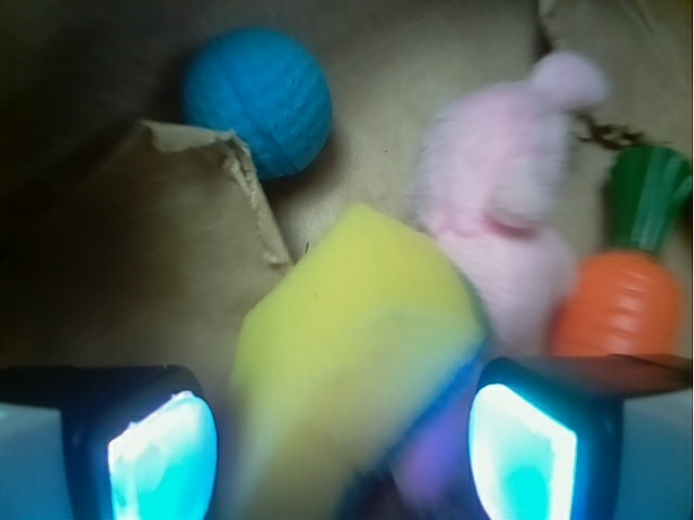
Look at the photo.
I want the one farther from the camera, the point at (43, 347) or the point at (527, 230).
the point at (43, 347)

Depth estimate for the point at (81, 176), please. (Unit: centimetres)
10.8cm

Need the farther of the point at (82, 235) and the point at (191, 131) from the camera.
the point at (82, 235)

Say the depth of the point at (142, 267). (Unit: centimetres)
10.2cm

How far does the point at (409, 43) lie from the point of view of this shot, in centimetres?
11.7cm

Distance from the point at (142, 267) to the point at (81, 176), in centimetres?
3.8cm

